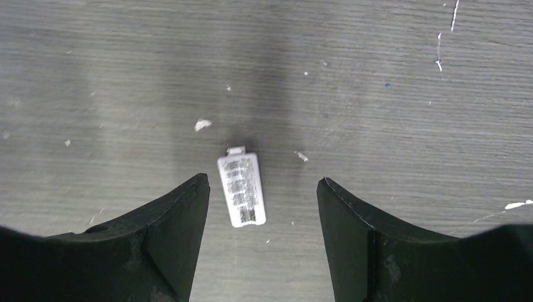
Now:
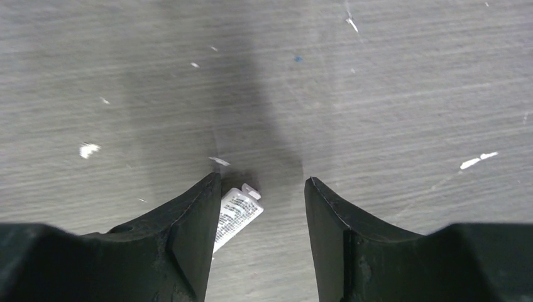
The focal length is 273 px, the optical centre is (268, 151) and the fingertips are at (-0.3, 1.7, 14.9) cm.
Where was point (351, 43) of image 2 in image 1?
[434, 80]
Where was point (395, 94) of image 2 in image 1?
[459, 129]
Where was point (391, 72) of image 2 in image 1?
[461, 110]
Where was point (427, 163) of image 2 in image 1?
[475, 197]
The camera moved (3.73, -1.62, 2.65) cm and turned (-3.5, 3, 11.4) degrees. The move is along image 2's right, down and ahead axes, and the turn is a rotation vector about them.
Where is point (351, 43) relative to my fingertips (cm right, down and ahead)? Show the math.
Same point in image 1: (434, 80)
Lens distortion: small
Corrected for the turn = (434, 80) rotated by (3.5, -3, -11.4) degrees = (400, 34)
Disparity in x = 400 − 351 = 49 px
Pixels from centre = 400 − 268 = 132 px
Depth = (focal length × move right − pixels from centre × move ahead) / disparity = (273 × 3.73 − 132 × 2.65) / 49 = (1018.29 − 349.8) / 49 = 668.49 / 49 = 13.6 cm
Right of the camera = (x − centre x) × depth / focal length = (351 − 268) × 13.6 / 273 = 4.1 cm
Down from the camera = (y − centre y) × depth / focal length = (43 − 151) × 13.6 / 273 = -5.4 cm
From the fingertips = (right, down, depth) − fingertips = (4.1, -5.4, 13.6) − (-0.3, 1.7, 14.9) = (4.4, -7.1, -1.3) cm
Between the fingers? no
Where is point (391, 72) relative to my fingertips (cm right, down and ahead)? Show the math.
Same point in image 1: (461, 110)
Lens distortion: small
Corrected for the turn = (461, 110) rotated by (3.5, -3, -11.4) degrees = (430, 59)
Disparity in x = 430 − 391 = 39 px
Pixels from centre = 430 − 268 = 162 px
Depth = (focal length × move right − pixels from centre × move ahead) / disparity = (273 × 3.73 − 162 × 2.65) / 39 = (1018.29 − 429.3) / 39 = 588.99 / 39 = 15.1 cm
Right of the camera ≈ 7.0 cm
Down from the camera ≈ -4.5 cm
From the fingertips = (right, down, depth) − fingertips = (7.0, -4.5, 15.1) − (-0.3, 1.7, 14.9) = (7.3, -6.2, 0.2) cm
Between the fingers? no
